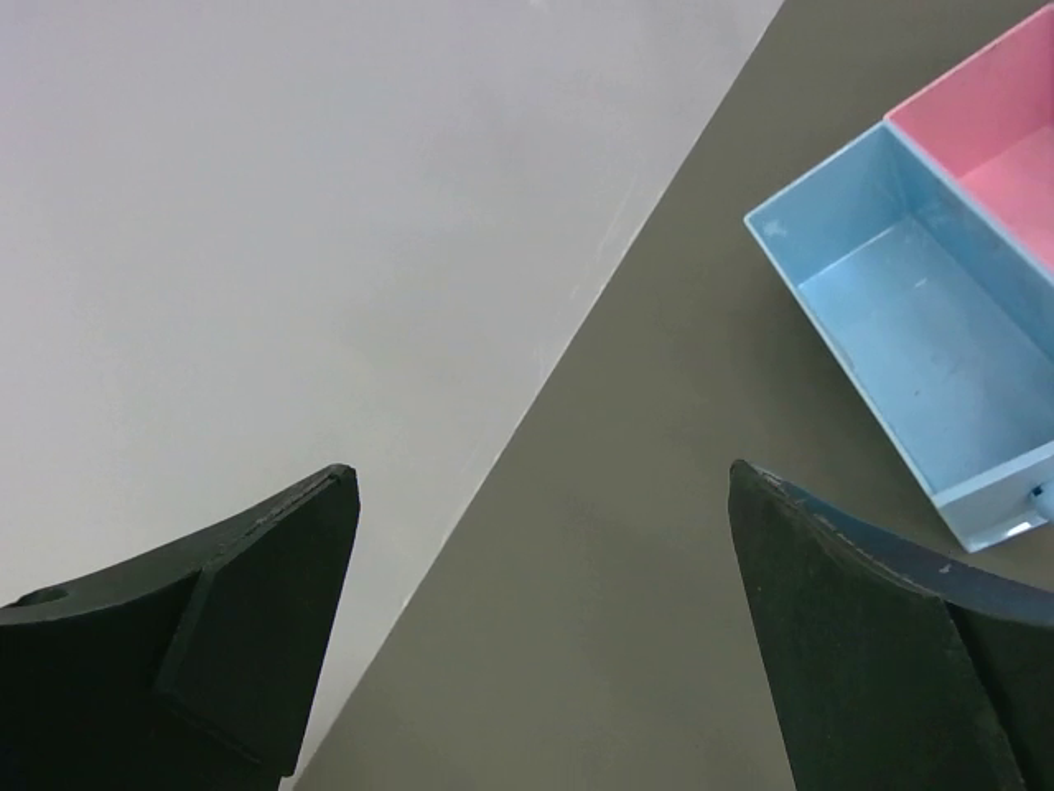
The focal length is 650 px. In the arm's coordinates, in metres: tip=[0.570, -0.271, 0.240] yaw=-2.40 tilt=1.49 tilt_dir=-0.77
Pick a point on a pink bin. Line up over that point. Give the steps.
Pink bin: pixel (982, 119)
Spot straight below the gripper: (814, 648)
Gap right in the picture ≈ 0.144 m
Gap up in the picture ≈ 0.213 m
Picture right, in the arm's axes = (cos(yaw), sin(yaw)) = (cos(-2.40), sin(-2.40)) = (-0.737, -0.675)
Picture up, in the arm's axes = (-sin(yaw), cos(yaw)) = (0.675, -0.737)
Move = gap right * picture right + gap up * picture up = 0.144 * (-0.737, -0.675) + 0.213 * (0.675, -0.737) = (0.038, -0.254) m
New position = tip + move = (0.570, -0.271) + (0.038, -0.254) = (0.608, -0.525) m
Distance to move = sqrt(0.038^2 + (-0.254)^2) = 0.257 m
Lined up already (within 0.02 m)? 0.257 >= 0.02, so no
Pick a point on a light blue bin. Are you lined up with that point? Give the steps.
Light blue bin: pixel (931, 305)
Spot straight below the gripper: (814, 648)
Gap right in the picture ≈ 0.095 m
Gap up in the picture ≈ 0.146 m
Picture right, in the arm's axes = (cos(yaw), sin(yaw)) = (cos(-2.40), sin(-2.40)) = (-0.737, -0.675)
Picture up, in the arm's axes = (-sin(yaw), cos(yaw)) = (0.675, -0.737)
Move = gap right * picture right + gap up * picture up = 0.095 * (-0.737, -0.675) + 0.146 * (0.675, -0.737) = (0.029, -0.172) m
New position = tip + move = (0.570, -0.271) + (0.029, -0.172) = (0.599, -0.443) m
Distance to move = sqrt(0.029^2 + (-0.172)^2) = 0.174 m
Lined up (within 0.02 m)? 0.174 >= 0.02, so no
